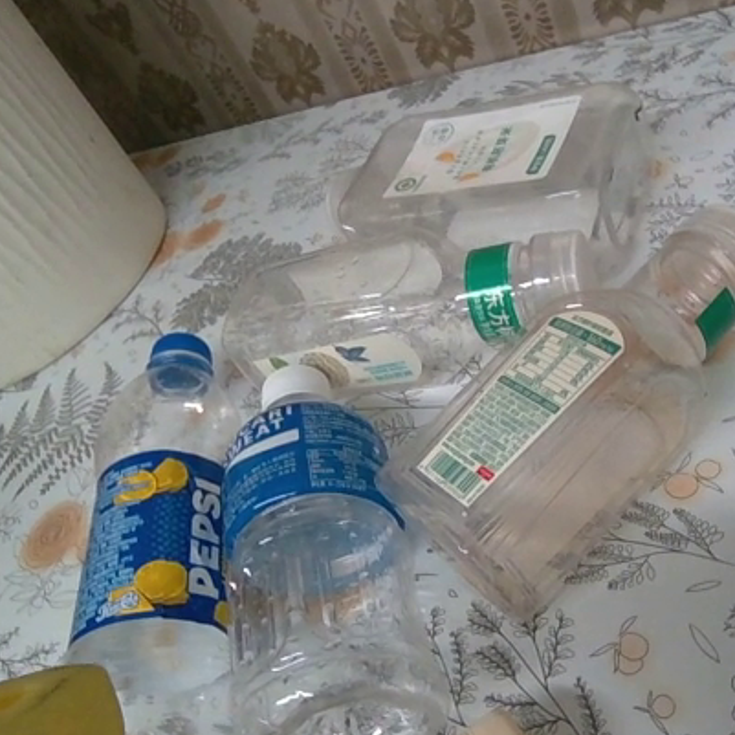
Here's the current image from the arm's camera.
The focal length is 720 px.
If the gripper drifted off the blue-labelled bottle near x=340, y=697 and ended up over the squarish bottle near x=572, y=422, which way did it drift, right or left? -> right
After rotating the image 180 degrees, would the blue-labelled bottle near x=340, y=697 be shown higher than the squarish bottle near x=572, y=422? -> yes
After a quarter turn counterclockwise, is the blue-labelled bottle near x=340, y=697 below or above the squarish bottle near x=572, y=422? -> below
